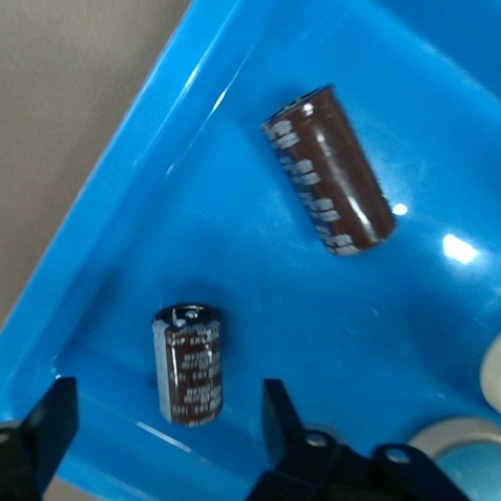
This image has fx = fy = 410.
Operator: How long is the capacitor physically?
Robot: About 5.3 cm.
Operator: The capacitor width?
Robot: About 2.7 cm.
